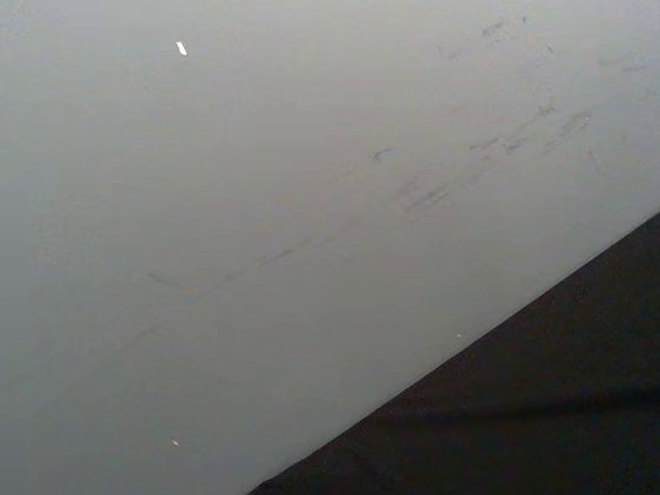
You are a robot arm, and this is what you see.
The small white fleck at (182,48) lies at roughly 34.2 cm from the camera.
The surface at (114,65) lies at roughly 32.8 cm from the camera.
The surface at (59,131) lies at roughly 32.1 cm from the camera.
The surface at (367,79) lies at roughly 39.3 cm from the camera.
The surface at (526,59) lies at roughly 44.5 cm from the camera.
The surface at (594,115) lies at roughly 48.1 cm from the camera.
